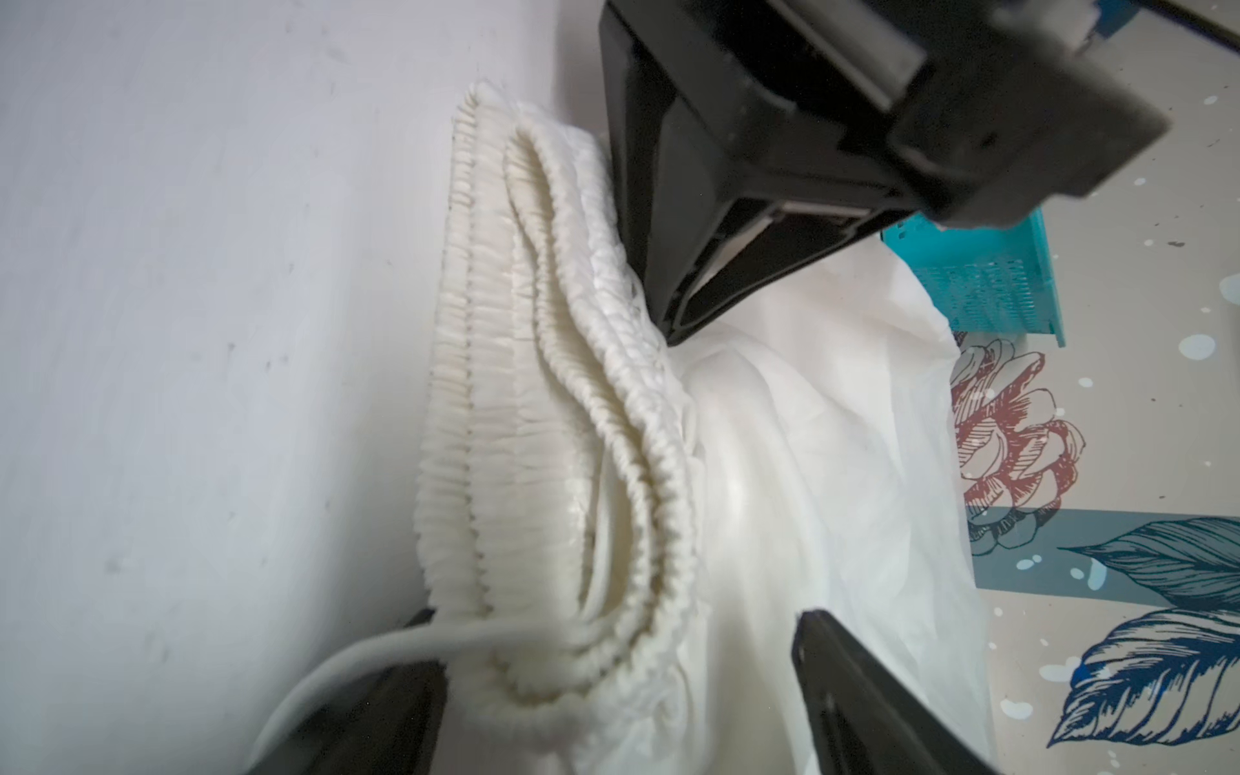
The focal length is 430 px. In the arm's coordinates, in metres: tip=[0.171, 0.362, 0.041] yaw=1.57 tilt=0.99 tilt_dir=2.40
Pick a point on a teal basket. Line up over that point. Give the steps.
Teal basket: at (983, 272)
Going straight down, the gripper lands at: (623, 631)
Offset right in the image ≈ 0.380 m
Offset up in the image ≈ 0.192 m
Image right, in the arm's axes = (cos(yaw), sin(yaw)) = (cos(1.57), sin(1.57)) = (0.001, 1.000)
Image up, in the arm's axes = (-sin(yaw), cos(yaw)) = (-1.000, 0.001)
Move = offset right × image right + offset up × image up = 0.380 × (0.001, 1.000) + 0.192 × (-1.000, 0.001) = (-0.192, 0.380) m
New position = tip + move = (0.171, 0.362) + (-0.192, 0.380) = (-0.021, 0.742) m
Distance to move = √((-0.192)² + 0.380²) = 0.426 m
Already lined up (within 0.02 m)? 0.426 ≥ 0.02, so no
